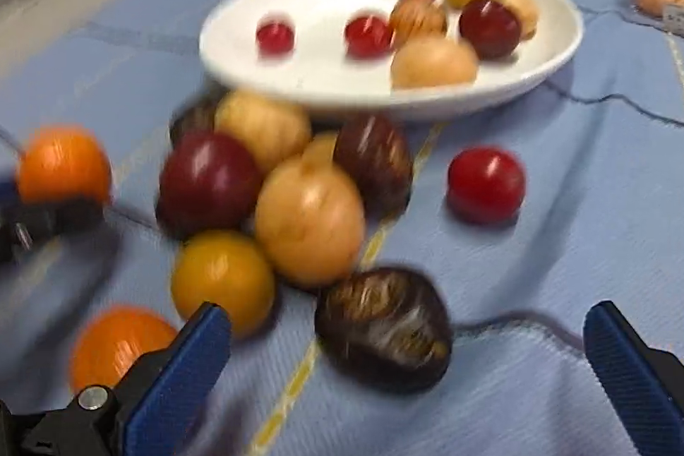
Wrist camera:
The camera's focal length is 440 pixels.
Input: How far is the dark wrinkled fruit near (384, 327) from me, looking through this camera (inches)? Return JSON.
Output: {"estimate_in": 5.0}
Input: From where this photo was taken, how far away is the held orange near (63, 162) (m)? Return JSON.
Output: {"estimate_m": 0.136}
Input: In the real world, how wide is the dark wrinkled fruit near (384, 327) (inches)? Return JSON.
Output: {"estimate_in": 1.6}
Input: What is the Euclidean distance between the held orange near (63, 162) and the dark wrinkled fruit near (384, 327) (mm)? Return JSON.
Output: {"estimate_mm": 143}
